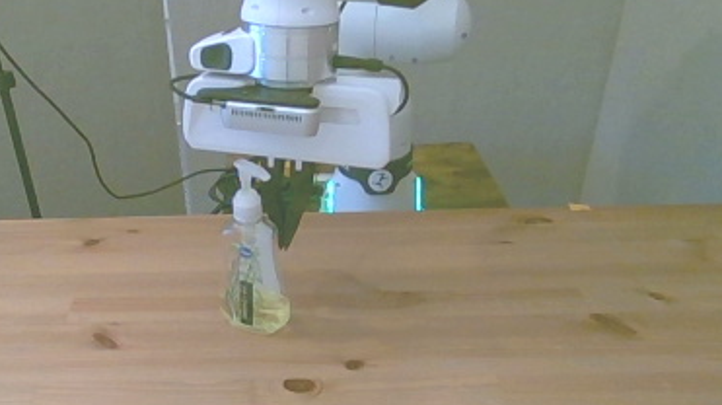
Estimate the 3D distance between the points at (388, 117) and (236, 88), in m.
0.138
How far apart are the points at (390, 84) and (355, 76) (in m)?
0.031
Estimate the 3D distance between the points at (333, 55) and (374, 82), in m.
0.043
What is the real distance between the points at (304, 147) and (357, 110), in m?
0.060
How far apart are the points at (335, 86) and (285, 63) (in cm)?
5.2
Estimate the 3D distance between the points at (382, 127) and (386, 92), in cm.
3.1
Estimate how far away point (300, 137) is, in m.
0.698
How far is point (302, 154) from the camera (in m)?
0.705
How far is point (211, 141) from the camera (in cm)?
72.7
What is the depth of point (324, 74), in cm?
66.4
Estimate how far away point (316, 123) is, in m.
0.688
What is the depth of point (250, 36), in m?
0.649
